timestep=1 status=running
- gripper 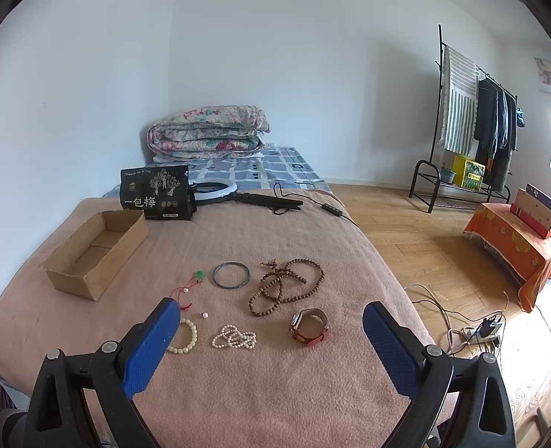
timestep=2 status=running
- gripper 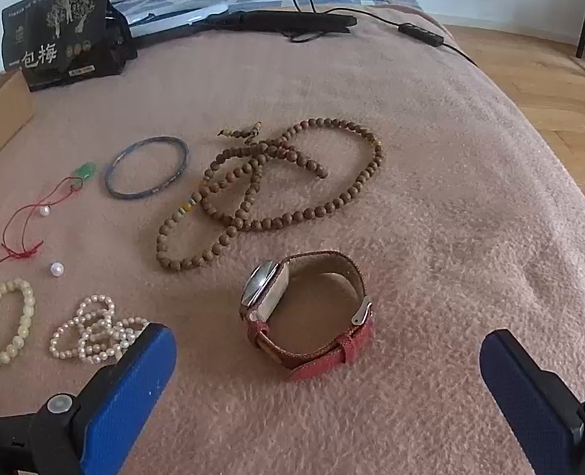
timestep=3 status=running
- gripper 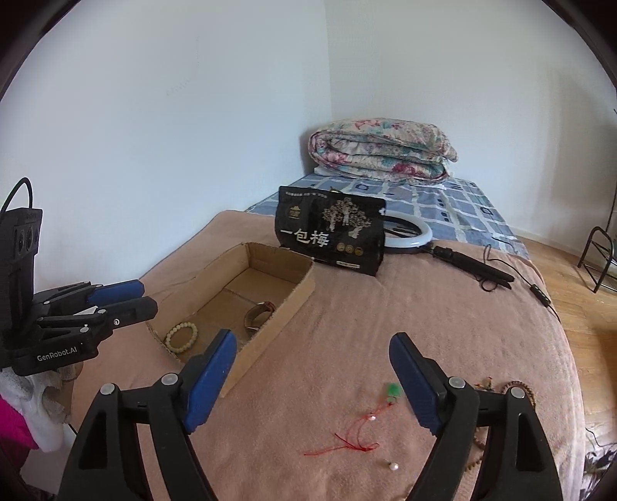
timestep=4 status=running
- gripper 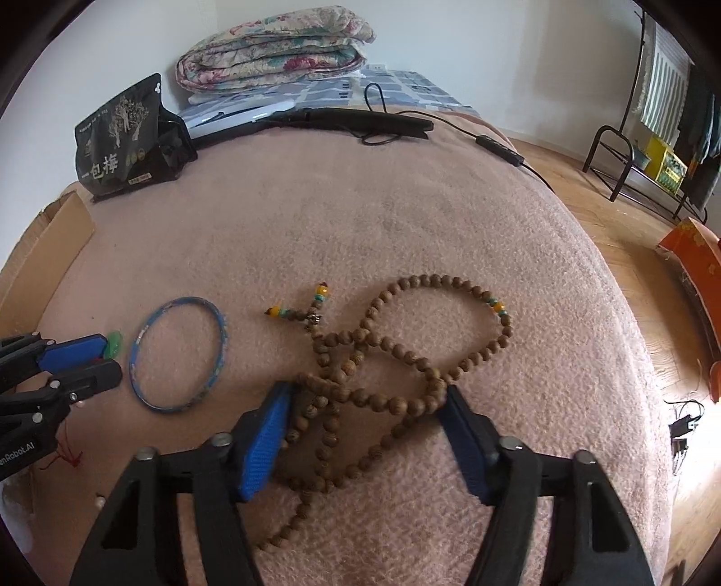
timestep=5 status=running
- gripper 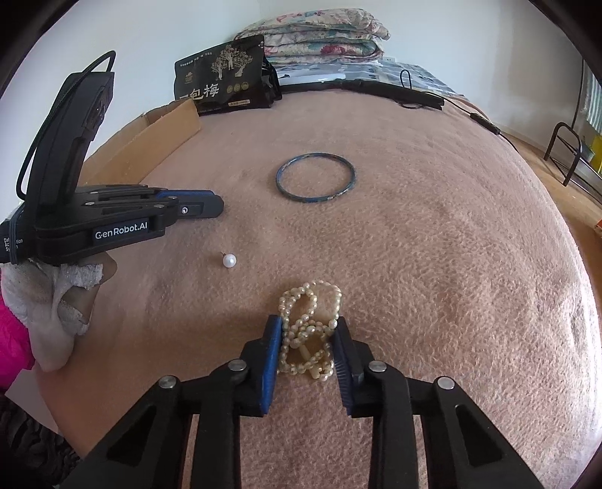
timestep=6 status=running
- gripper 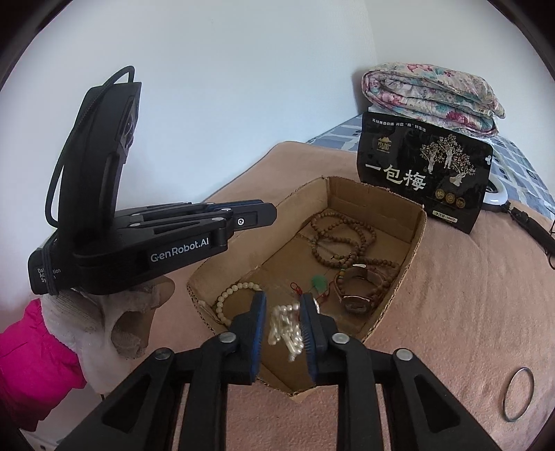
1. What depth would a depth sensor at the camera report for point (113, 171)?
Approximately 0.077 metres
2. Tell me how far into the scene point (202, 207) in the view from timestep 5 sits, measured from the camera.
Approximately 0.166 metres
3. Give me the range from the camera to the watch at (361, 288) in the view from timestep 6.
Approximately 0.234 metres
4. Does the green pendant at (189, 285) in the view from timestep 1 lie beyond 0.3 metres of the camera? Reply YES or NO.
YES
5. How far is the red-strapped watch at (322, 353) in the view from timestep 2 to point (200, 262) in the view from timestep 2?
Approximately 0.090 metres
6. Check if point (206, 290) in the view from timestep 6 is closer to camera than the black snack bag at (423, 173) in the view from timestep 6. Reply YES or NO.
YES
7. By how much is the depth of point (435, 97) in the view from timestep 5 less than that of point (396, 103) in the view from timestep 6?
0.449 metres
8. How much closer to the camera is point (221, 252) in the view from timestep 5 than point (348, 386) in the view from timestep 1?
0.077 metres
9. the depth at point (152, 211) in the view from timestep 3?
Approximately 0.502 metres
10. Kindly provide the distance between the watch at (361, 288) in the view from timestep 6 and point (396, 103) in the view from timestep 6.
Approximately 0.993 metres
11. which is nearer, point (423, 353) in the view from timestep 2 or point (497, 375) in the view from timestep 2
Point (497, 375) in the view from timestep 2
